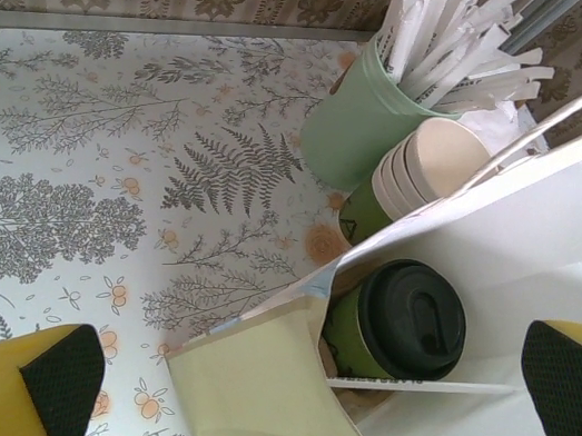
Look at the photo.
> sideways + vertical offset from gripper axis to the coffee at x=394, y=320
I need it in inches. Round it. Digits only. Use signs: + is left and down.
-2, 5
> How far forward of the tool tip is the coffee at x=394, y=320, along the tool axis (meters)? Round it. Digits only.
0.15
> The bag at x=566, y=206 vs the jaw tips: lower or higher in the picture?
higher
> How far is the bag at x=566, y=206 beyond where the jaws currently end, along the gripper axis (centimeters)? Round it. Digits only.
16
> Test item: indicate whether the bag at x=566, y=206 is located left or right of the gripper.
right
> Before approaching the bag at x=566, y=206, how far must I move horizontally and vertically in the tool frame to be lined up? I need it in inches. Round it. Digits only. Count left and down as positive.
-6, 2
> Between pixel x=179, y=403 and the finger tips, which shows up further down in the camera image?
pixel x=179, y=403
